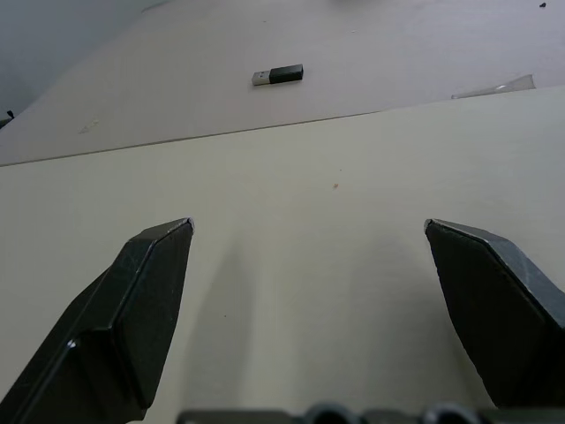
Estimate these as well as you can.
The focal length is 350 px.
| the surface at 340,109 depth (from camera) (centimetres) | 18.2 |
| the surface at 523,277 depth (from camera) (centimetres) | 6.5 |
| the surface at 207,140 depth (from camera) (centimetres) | 19.4 |
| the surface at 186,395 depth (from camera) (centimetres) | 9.5 |
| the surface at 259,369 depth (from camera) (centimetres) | 9.8 |
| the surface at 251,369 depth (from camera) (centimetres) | 9.8 |
